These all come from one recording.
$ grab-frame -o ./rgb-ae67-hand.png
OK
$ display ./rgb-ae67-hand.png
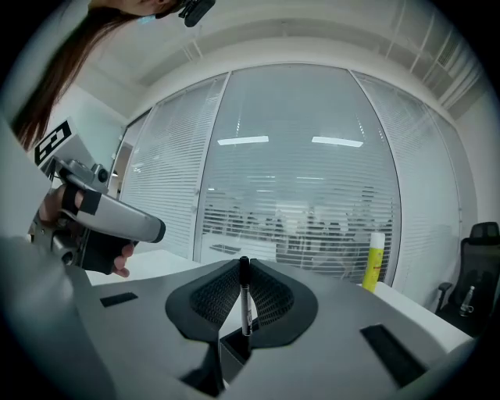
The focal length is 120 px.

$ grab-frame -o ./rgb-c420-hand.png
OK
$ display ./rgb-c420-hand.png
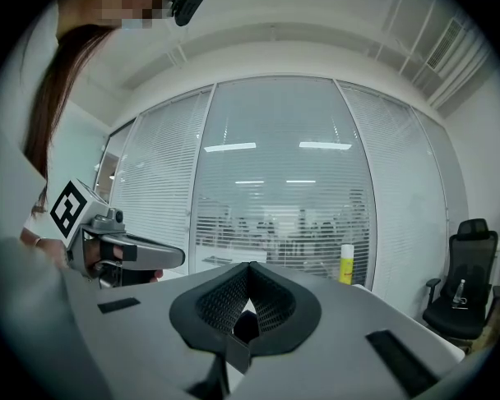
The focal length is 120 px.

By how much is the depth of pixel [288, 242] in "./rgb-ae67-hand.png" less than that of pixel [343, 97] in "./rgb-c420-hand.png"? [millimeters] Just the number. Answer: 182
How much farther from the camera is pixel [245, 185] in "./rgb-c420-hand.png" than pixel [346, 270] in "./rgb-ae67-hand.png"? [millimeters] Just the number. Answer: 288
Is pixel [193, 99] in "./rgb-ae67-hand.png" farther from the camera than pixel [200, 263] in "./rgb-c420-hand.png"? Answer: Yes.
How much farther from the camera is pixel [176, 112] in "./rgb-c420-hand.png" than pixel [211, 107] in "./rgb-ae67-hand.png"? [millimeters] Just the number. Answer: 182
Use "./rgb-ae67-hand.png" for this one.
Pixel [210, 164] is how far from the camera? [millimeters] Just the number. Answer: 626
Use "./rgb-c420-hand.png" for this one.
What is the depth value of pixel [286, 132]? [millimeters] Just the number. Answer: 679
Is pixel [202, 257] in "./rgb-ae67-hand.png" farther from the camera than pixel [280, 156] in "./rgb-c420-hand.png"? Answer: No.
